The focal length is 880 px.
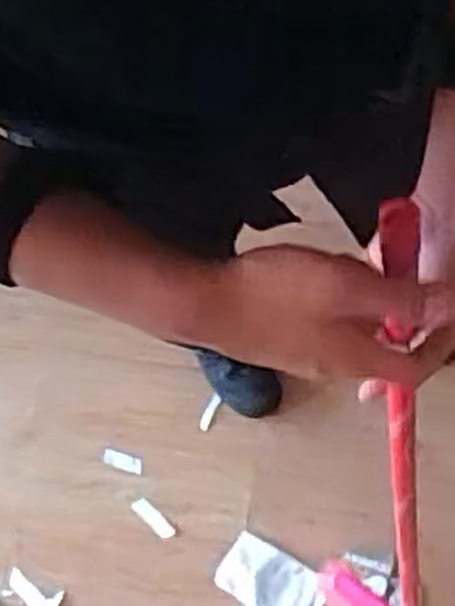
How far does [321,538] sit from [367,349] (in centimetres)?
100.6

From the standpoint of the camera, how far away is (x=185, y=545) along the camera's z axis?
1.447 metres

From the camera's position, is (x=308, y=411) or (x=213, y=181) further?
(x=308, y=411)

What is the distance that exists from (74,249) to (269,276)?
0.100m

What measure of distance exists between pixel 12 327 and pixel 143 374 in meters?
0.235

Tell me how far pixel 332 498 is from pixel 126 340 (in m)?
0.438

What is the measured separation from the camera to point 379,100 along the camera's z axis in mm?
542

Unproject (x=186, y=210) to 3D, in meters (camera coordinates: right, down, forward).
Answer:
(-0.026, -0.059, 0.563)

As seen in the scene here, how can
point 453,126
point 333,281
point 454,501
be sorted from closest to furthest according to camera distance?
1. point 333,281
2. point 453,126
3. point 454,501

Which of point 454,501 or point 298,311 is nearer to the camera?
point 298,311

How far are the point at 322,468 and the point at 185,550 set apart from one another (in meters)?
0.262

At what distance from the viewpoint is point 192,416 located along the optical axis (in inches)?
58.61

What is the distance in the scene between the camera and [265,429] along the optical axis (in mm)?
1470

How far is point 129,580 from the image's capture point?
1.445 metres

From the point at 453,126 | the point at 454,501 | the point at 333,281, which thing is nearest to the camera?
the point at 333,281

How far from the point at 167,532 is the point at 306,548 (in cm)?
23.1

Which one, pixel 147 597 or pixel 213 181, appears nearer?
pixel 213 181

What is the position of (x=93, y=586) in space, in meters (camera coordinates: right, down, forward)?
(-0.217, 0.463, 1.446)

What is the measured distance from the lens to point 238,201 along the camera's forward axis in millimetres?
566

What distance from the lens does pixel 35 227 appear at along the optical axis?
44.6 cm

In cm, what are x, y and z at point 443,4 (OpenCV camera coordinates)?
(13.1, -18.1, 52.3)

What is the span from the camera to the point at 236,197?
0.563 meters

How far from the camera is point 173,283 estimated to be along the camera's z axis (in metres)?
0.457
